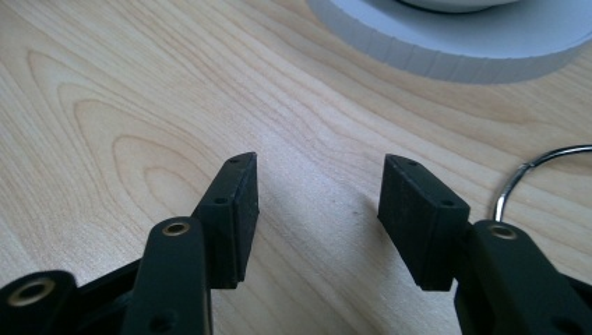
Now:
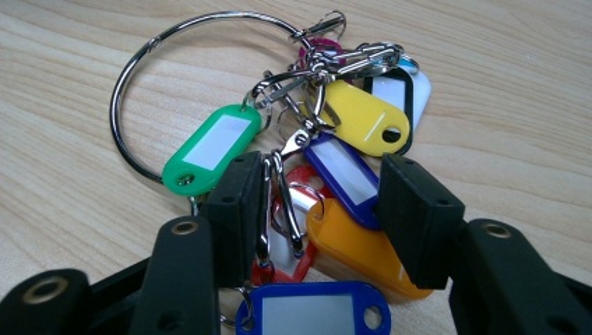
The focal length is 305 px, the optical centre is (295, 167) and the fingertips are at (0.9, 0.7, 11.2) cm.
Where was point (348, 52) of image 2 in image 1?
out of view
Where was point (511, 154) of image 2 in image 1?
out of view
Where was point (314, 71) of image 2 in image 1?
out of view
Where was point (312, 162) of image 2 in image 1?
out of view
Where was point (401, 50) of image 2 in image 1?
out of view
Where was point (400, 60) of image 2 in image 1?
out of view
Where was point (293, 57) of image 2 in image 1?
out of view
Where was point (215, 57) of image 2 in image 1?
[586, 190]
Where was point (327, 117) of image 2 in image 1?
out of view
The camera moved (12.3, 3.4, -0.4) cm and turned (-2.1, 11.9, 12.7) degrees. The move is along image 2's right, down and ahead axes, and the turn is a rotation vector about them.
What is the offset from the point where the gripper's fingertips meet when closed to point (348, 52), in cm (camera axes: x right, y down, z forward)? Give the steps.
In image 1: out of view, so can't triangulate
Depth by eye ≈ 13.2 cm
Right of the camera = (x − centre x) × depth ÷ focal length = (348 − 295) × 13.2 ÷ 305 = 2.3 cm
Down from the camera = (y − centre y) × depth ÷ focal length = (52 − 167) × 13.2 ÷ 305 = -5.0 cm
From the fingertips = (right, down, depth) − fingertips = (2.3, -5.0, 13.2) − (0.9, 0.7, 11.2) = (1.4, -5.7, 2.0) cm
Between the fingers? no
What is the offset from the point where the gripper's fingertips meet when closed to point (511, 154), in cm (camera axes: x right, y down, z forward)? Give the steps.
In image 1: out of view, so can't triangulate
Depth by eye ≈ 13.5 cm
Right of the camera = (x − centre x) × depth ÷ focal length = (511 − 295) × 13.5 ÷ 305 = 9.6 cm
Down from the camera = (y − centre y) × depth ÷ focal length = (154 − 167) × 13.5 ÷ 305 = -0.6 cm
From the fingertips = (right, down, depth) − fingertips = (9.6, -0.6, 13.5) − (0.9, 0.7, 11.2) = (8.7, -1.3, 2.3) cm
Between the fingers? no
